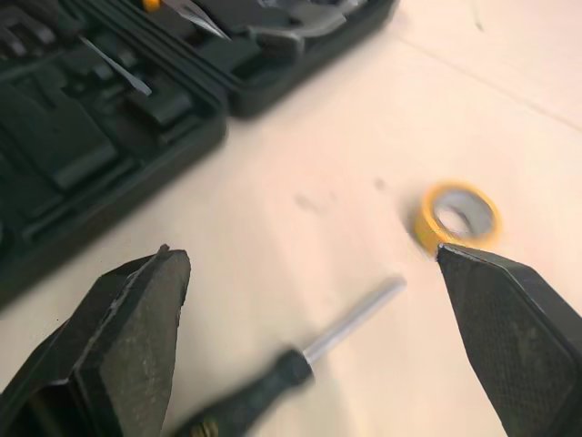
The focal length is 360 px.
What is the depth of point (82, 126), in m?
0.215
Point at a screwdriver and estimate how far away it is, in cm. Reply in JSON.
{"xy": [229, 418], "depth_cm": 14.8}
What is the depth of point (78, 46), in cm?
24.8
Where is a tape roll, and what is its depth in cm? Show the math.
Location: (459, 198)
Edge pixels: (414, 222), (497, 210)
Apparent size = √((497 - 414)² + (222 - 210)²) = 84 px
Actual size ≈ 4.9 cm
Depth = focal length × actual size / apparent size = 360 × 4.9 / 84 = 21.0 cm
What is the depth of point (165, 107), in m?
0.227
